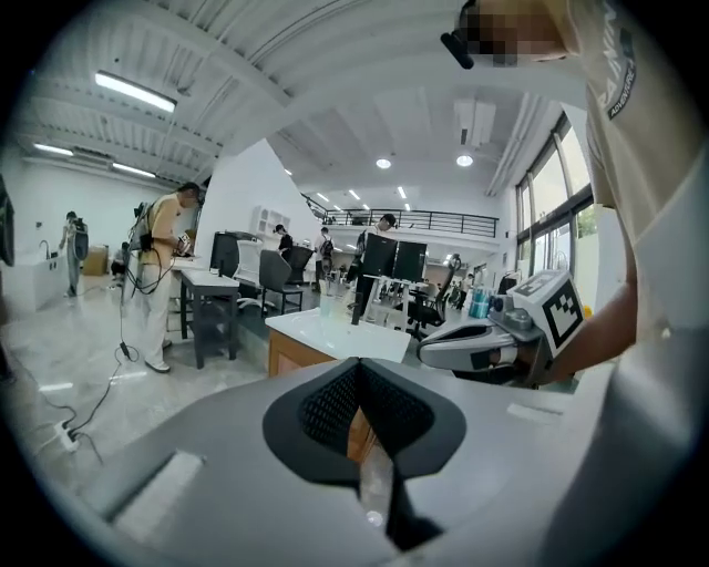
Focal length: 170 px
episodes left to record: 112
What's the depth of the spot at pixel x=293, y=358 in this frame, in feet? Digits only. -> 2
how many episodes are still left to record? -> There are 112 episodes left to record.
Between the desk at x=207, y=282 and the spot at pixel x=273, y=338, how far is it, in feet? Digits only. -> 3
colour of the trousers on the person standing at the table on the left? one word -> White
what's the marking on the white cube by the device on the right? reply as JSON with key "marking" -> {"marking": "black and white fiducial-style square pattern"}
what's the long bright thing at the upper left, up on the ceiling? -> a ceiling light
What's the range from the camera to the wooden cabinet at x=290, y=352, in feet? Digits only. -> 2
